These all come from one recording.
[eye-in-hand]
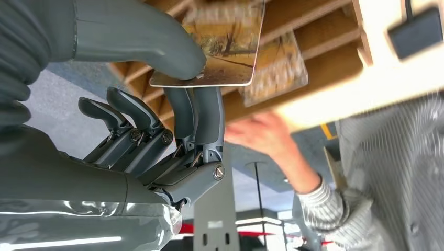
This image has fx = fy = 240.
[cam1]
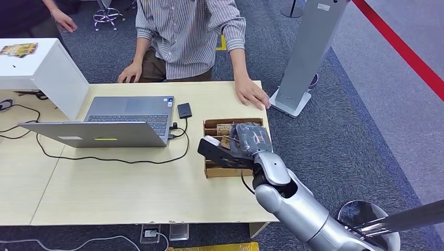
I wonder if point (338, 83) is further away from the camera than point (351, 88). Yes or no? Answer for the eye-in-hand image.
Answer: no
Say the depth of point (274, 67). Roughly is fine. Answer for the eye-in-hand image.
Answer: 21 centimetres
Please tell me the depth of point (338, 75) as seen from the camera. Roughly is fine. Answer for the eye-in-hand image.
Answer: 20 centimetres
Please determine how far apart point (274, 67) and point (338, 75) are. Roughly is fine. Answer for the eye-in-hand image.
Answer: 6 centimetres
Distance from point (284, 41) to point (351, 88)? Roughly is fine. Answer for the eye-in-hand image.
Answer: 21 centimetres
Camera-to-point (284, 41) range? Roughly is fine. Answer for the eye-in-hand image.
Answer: 22 centimetres
